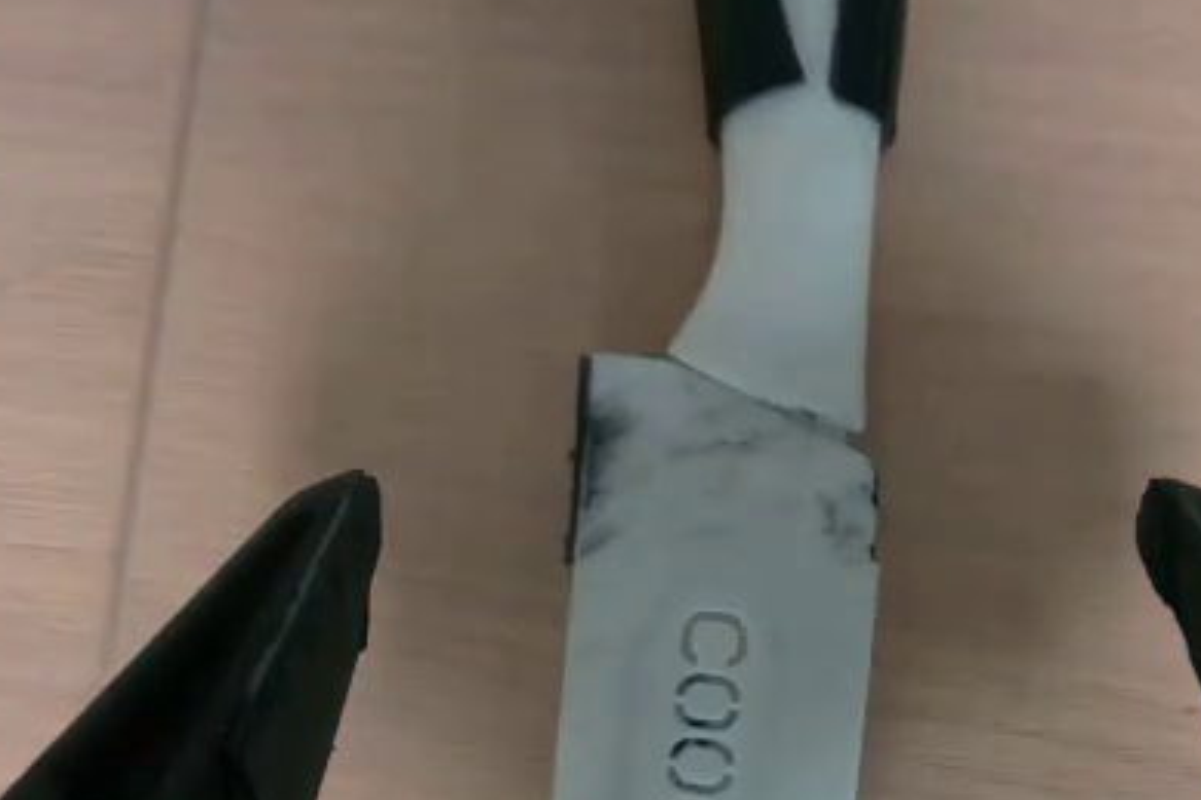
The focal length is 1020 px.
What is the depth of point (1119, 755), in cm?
16.0
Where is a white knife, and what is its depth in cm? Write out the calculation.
Location: (720, 613)
Edge pixels: (575, 507), (874, 529)
Size in pixels = √((874 - 575)² + (529 - 507)²) = 300 px
Real size ≈ 4.3 cm
Distance = focal length × real size / size in pixels = 1020 × 4.3 / 300 = 14.6 cm
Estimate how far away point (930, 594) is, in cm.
16.2
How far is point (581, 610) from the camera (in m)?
0.15
